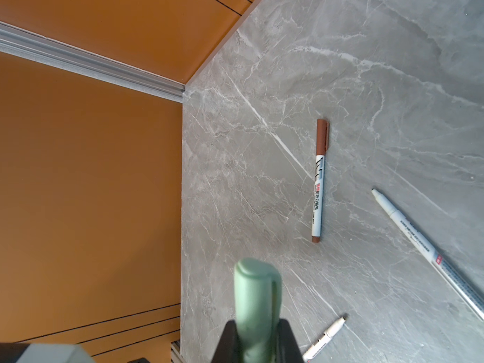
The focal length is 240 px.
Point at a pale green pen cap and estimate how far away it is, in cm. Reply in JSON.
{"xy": [257, 281], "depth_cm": 7.5}
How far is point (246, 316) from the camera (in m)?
0.08
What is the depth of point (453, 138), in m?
0.19
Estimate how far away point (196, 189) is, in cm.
59.7
